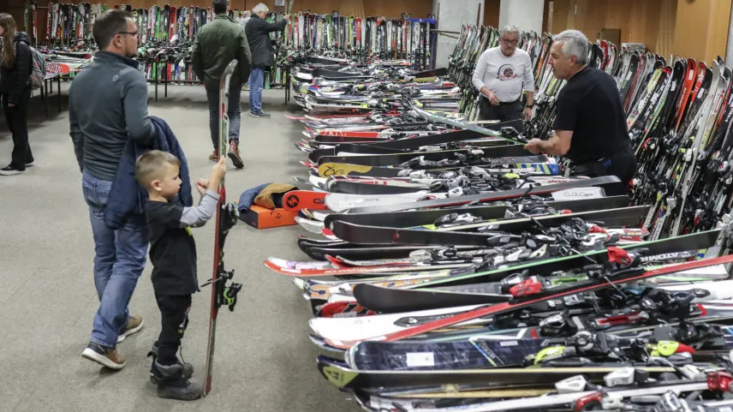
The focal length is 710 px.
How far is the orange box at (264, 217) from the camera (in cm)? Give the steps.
Edge pixels: (238, 216), (296, 222)
Actual size: about 31.7 cm
Size in pixels = sqrt((296 - 238)^2 + (222 - 216)^2) = 58 px
Depth = focal length * actual size / size in pixels = 710 * 31.7 / 58 = 388.1 cm
